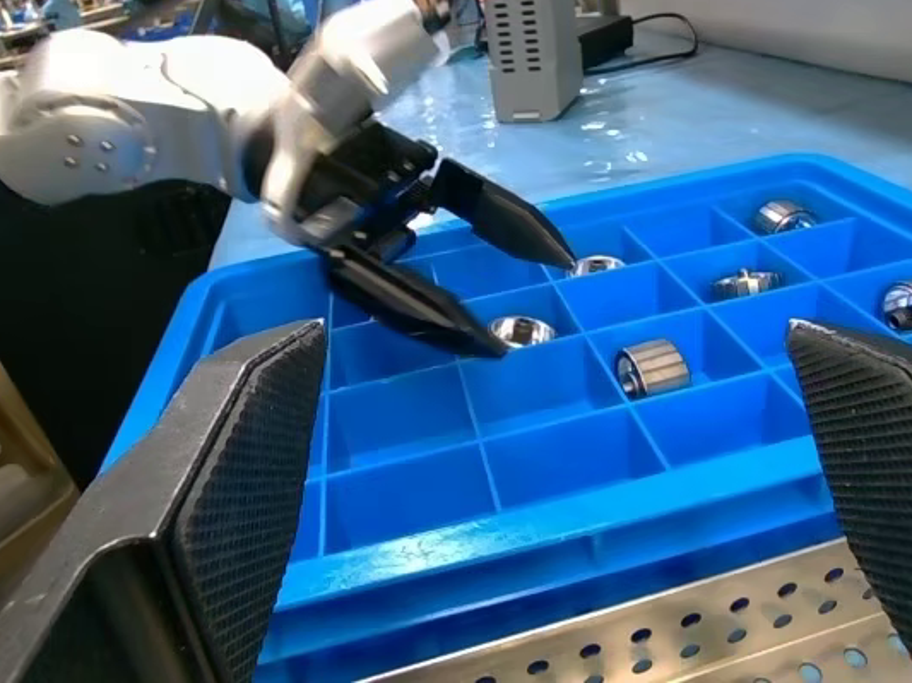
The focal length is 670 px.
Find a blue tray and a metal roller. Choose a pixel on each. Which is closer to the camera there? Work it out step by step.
Blue tray: pixel (524, 468), depth ≈ 24.2 cm
Metal roller: pixel (649, 367), depth ≈ 26.7 cm
Compare the depths: 24.2 < 26.7
Closer to the camera: blue tray
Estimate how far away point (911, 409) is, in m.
0.07
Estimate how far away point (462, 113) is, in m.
0.84
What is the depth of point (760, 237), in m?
0.35
